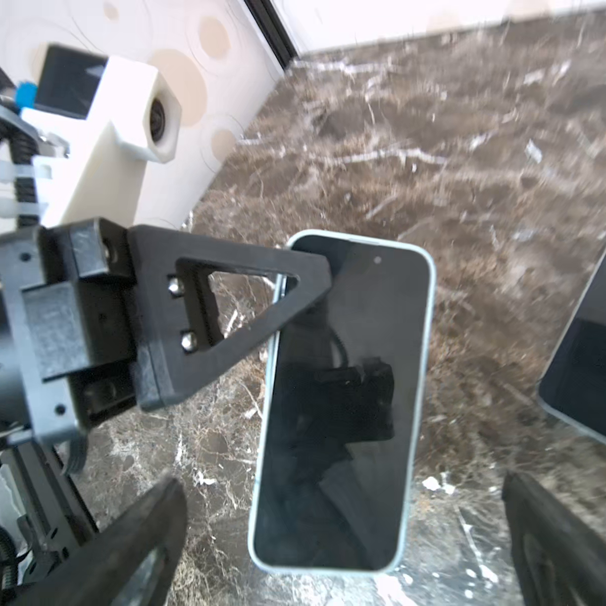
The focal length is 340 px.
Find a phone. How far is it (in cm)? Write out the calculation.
Location: (347, 356)
Edges: (266, 397), (420, 415)
Size in the image = sqrt((420 - 266)^2 + (415 - 397)^2) = 155 px
Physical size ≈ 7.2 cm
Distance = focal length * physical size / size in the image = 340 * 7.2 / 155 = 15.8 cm
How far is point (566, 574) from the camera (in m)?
0.07
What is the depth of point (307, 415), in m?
0.16
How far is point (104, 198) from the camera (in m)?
0.14
